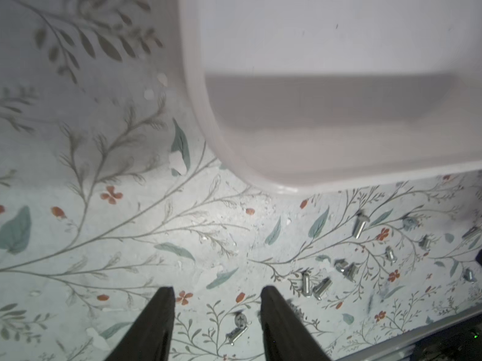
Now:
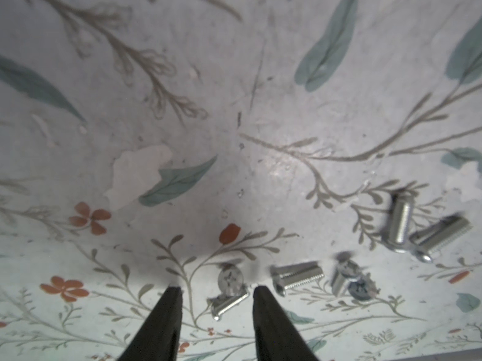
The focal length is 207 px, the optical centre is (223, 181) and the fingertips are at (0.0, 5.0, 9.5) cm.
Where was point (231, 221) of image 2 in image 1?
[241, 291]
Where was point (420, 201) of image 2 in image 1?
[312, 274]
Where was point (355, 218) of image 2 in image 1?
[290, 284]
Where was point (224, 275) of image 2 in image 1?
[237, 318]
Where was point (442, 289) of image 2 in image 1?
[334, 313]
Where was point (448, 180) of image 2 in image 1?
[320, 265]
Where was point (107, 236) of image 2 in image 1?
[188, 305]
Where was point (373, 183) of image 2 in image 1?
[294, 270]
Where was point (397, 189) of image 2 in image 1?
[303, 271]
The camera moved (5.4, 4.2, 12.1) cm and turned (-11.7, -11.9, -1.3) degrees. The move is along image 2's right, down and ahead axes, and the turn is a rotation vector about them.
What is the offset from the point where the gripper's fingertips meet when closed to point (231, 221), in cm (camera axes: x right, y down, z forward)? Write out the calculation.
Same point in image 1: (241, 291)
Lens distortion: small
Without the rotation = (241, 291) rotated by (11.7, 11.9, 1.3) degrees = (281, 245)
Disparity in x = 281 - 231 = 50 px
Pixels from centre = 281 - 223 = 58 px
Depth = (focal length × move right - pixels from centre × move ahead) / disparity = (207 × 5.4 - 58 × 12.1) / 50 = (1117.8 - 701.8) / 50 = 416 / 50 = 8.3 cm
Right of the camera = (x - centre x) × depth / focal length = (231 - 223) × 8.3 / 207 = 0.3 cm
Down from the camera = (y - centre y) × depth / focal length = (221 - 181) × 8.3 / 207 = 1.6 cm
Offset = (right, down, depth) - fingertips = (0.3, 1.6, 8.3) - (0.0, 5.0, 9.5) = (0.3, -3.4, -1.2) cm
If I closed now, would that point be between the fingertips? no
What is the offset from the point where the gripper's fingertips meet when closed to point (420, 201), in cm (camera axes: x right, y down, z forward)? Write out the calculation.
Same point in image 1: (312, 274)
Lens distortion: small
Without the rotation = (312, 274) rotated by (11.7, 11.9, 1.3) degrees = (358, 237)
Disparity in x = 358 - 420 = -62 px
Pixels from centre = 358 - 223 = 135 px
Depth = (focal length × move right - pixels from centre × move ahead) / disparity = (207 × 5.4 - 135 × 12.1) / (-62) = (1117.8 - 1633.5) / (-62) = -515.7 / (-62) = 8.3 cm
Right of the camera = (x - centre x) × depth / focal length = (420 - 223) × 8.3 / 207 = 7.9 cm
Down from the camera = (y - centre y) × depth / focal length = (201 - 181) × 8.3 / 207 = 0.8 cm
Offset = (right, down, depth) - fingertips = (7.9, 0.8, 8.3) - (0.0, 5.0, 9.5) = (7.9, -4.2, -1.2) cm
If I closed now, would that point be between the fingertips? no
